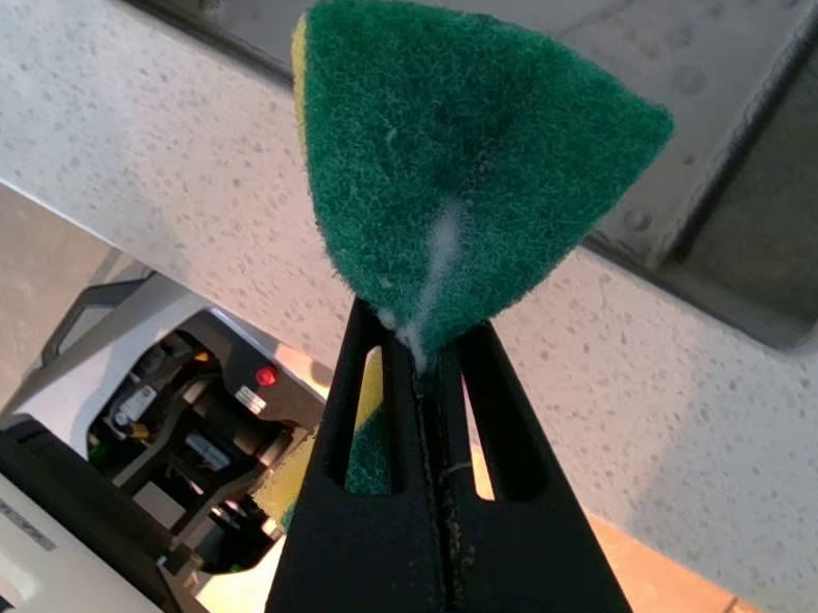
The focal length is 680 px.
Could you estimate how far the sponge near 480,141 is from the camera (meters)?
Approx. 0.100 m
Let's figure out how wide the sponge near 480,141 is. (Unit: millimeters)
Approx. 52 mm
